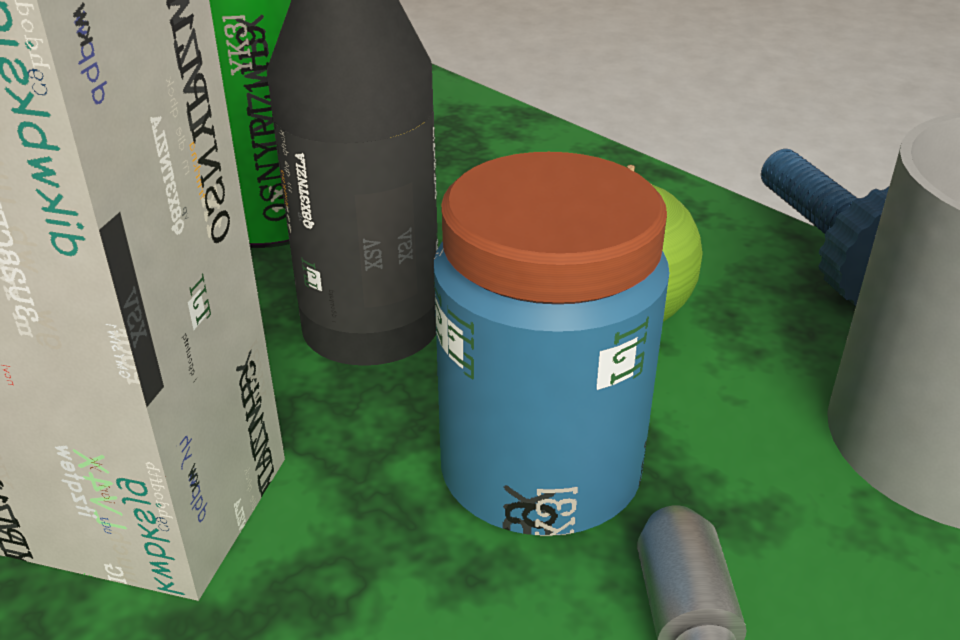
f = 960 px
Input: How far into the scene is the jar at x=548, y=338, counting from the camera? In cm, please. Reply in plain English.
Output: The camera is 24.1 centimeters from the jar at x=548, y=338.
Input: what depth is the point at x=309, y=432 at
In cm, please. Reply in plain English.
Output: 32.8 centimeters or so.
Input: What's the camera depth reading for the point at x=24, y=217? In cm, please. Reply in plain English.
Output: About 20.4 centimeters.
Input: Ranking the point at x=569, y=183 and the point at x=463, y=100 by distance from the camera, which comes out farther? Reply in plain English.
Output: The point at x=463, y=100 sits farther back.
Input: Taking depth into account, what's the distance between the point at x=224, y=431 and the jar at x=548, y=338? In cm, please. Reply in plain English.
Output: Approximately 9.8 centimeters.
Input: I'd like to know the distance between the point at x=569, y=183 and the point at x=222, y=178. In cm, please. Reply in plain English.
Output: Close to 9.2 centimeters.
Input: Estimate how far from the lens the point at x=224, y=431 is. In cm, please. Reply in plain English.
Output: Its depth is about 27.1 centimeters.
